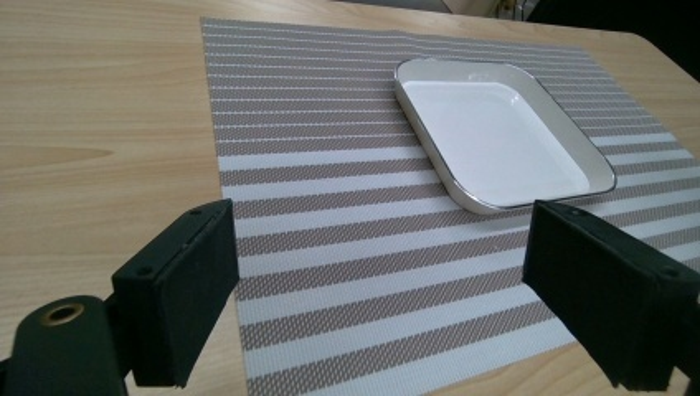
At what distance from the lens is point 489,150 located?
0.282 meters

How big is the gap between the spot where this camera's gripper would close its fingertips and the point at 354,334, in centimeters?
8.5

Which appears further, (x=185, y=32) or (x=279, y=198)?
(x=185, y=32)

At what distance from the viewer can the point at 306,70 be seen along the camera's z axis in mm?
284

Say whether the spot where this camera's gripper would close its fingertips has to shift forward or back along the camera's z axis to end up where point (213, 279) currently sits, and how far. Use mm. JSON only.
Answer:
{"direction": "back", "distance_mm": 31}

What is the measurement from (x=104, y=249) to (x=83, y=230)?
1.6 cm

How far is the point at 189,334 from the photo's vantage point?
7.2cm

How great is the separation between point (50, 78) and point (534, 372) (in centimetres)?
32.6

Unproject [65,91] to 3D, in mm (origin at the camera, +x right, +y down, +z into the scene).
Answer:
(-172, -65, 215)

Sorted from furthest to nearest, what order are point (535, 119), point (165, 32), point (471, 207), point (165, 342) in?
1. point (535, 119)
2. point (165, 32)
3. point (471, 207)
4. point (165, 342)

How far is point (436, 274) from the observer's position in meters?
0.205

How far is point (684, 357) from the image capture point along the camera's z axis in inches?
2.48

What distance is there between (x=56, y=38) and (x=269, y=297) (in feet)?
0.754

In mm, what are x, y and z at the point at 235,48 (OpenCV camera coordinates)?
(-89, -117, 278)

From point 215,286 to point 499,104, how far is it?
311 mm

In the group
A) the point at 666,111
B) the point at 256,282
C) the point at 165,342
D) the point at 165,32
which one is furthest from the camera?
the point at 666,111

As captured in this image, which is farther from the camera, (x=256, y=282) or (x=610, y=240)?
(x=256, y=282)

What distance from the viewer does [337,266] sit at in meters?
0.193

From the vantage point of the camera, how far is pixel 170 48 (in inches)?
10.25

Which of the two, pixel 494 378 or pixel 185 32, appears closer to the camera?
pixel 494 378

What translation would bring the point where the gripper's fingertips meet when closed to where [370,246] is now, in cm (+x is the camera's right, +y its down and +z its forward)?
(0.2, 2.0, 9.2)

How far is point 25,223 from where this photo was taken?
16.6cm

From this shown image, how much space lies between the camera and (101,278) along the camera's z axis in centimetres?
16.0

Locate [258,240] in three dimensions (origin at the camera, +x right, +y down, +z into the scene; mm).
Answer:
(-49, 22, 190)

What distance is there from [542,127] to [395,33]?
0.541 ft

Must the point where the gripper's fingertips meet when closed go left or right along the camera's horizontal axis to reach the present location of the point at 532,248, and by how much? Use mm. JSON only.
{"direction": "right", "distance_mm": 38}

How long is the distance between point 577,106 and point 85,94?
16.39 inches
